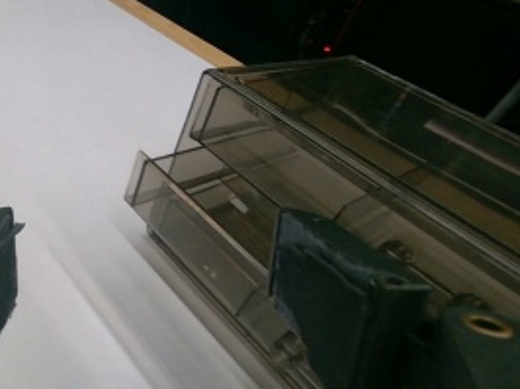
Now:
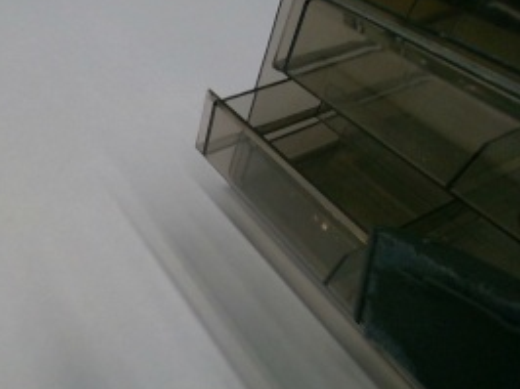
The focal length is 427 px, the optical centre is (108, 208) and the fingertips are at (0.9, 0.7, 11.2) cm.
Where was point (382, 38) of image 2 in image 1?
[270, 121]
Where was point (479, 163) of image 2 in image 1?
[341, 220]
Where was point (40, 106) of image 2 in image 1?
out of view
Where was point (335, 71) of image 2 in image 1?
[235, 143]
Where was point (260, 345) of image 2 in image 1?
[182, 375]
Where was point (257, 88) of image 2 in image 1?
[176, 153]
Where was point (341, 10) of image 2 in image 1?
[242, 98]
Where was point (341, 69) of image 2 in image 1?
[240, 142]
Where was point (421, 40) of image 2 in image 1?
[295, 125]
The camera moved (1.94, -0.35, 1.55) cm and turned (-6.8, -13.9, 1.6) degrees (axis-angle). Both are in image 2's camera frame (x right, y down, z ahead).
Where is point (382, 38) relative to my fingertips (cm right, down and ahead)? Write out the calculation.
Match in image 1: (270, 121)
Lens distortion: small
Without the rotation = (270, 121) rotated by (6.8, 13.9, -1.6) degrees = (409, 43)
Disparity in x = 409 - 382 = 27 px
Pixels from centre = 409 - 108 = 301 px
Depth = (focal length * move right - pixels from centre * move ahead) / disparity = (427 * 1.94 - 301 * 1.55) / 27 = (828.38 - 466.55) / 27 = 361.83 / 27 = 13.4 cm
Right of the camera = (x - centre x) * depth / focal length = (382 - 108) * 13.4 / 427 = 8.6 cm
Down from the camera = (y - centre y) * depth / focal length = (38 - 208) * 13.4 / 427 = -5.3 cm
From the fingertips = (right, down, depth) - fingertips = (8.6, -5.3, 13.4) - (0.9, 0.7, 11.2) = (7.7, -6.0, 2.2) cm
Between the fingers? no
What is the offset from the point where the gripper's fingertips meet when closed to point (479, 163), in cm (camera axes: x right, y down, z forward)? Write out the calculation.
Match in image 1: (341, 220)
Lens distortion: small, but there's too little parallax to triangulate reliably
Depth by eye: about 11.8 cm
Right of the camera: about 10.4 cm
Down from the camera: about -1.3 cm
From the fingertips = (right, down, depth) - fingertips = (10.4, -1.3, 11.8) - (0.9, 0.7, 11.2) = (9.5, -2.0, 0.6) cm
Between the fingers? no
